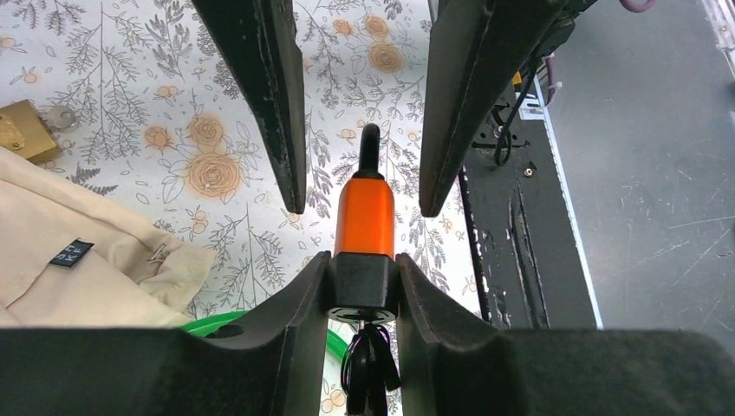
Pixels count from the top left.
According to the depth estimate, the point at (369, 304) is 10 cm from the camera.
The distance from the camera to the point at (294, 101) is 10 cm.
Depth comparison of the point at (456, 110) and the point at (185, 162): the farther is the point at (185, 162).
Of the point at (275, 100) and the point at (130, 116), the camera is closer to the point at (275, 100).
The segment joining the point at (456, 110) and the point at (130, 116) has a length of 32 cm.
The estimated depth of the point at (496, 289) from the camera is 36 cm.
